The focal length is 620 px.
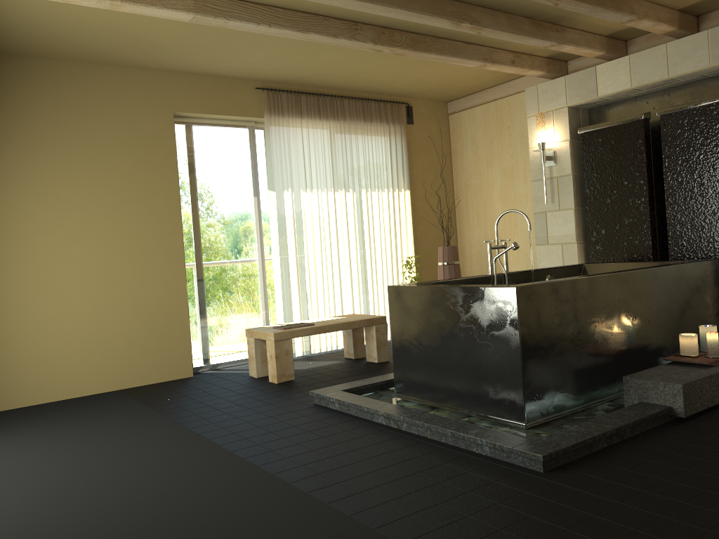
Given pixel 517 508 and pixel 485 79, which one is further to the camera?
pixel 485 79

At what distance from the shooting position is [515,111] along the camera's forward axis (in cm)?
649

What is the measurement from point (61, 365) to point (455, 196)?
4.51 meters

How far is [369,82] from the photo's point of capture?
6.20m

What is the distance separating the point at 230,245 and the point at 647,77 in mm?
3862

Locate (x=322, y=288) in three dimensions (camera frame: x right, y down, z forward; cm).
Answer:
(-37, 28, 620)

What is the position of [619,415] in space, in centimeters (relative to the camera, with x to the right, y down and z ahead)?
(129, 77, 309)

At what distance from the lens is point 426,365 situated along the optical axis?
12.3 ft

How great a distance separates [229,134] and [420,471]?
4.08 meters

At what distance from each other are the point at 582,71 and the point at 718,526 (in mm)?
4317

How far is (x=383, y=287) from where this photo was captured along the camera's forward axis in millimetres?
6626

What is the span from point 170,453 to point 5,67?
3.30 m

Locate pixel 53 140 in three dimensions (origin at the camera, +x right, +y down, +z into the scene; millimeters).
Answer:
(-2386, -931, 4858)

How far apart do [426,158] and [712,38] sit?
3.15 metres

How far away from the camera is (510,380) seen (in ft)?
10.6

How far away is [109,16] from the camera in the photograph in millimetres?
4127

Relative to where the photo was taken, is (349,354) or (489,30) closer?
(489,30)

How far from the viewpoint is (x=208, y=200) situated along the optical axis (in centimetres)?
575

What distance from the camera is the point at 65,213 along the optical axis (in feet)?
16.0

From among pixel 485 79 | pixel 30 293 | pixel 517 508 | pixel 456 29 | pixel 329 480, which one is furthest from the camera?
pixel 485 79

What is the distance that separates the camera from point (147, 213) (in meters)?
5.26

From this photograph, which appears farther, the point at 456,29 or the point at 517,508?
the point at 456,29

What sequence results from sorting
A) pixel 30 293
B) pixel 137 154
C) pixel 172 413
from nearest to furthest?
1. pixel 172 413
2. pixel 30 293
3. pixel 137 154
